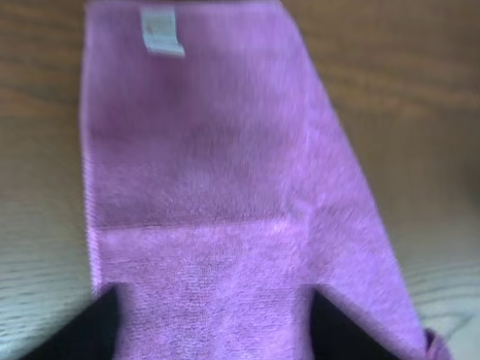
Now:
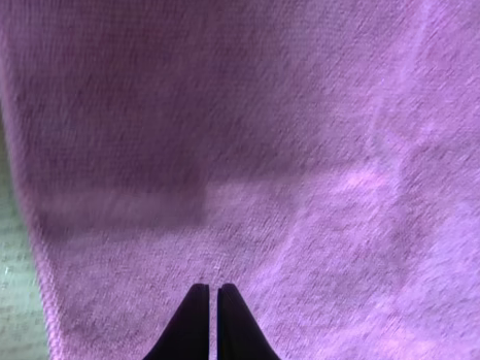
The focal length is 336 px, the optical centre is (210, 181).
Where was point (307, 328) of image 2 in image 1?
[257, 328]
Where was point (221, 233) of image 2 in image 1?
[198, 258]
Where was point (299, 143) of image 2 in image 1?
[243, 207]
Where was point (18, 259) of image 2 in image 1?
[81, 271]
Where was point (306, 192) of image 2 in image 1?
[250, 236]
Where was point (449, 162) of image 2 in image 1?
[342, 218]
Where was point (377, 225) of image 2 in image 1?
[297, 257]
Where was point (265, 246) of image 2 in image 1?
[223, 267]
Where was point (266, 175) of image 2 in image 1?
[224, 226]
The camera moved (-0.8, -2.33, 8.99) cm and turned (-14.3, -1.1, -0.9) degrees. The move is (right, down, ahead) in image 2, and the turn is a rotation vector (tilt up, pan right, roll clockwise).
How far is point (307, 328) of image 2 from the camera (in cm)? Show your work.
Same point in image 1: (257, 328)
Lens distortion: small
Without the rotation = (257, 328) rotated by (14.3, 1.1, 0.9) degrees = (258, 237)
Parallax in y = 237 − 328 = -91 px
Pixels from centre = 237 − 181 = 56 px
Depth = (focal length × move down − pixels from centre × move ahead) / parallax = (336 × (-2.33) − 56 × 8.99) / (-91) = (-782.88 − 503.44) / (-91) = -1286.32 / (-91) = 14.1 cm
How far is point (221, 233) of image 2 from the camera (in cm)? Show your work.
Same point in image 1: (198, 258)
Lens distortion: small
Without the rotation = (198, 258) rotated by (14.3, 1.1, 0.9) degrees = (204, 173)
Parallax in y = 173 − 233 = -60 px
Pixels from centre = 173 − 181 = -8 px
Depth = (focal length × move down − pixels from centre × move ahead) / parallax = (336 × (-2.33) − (-8) × 8.99) / (-60) = (-782.88 − (-71.92)) / (-60) = -710.96 / (-60) = 11.8 cm
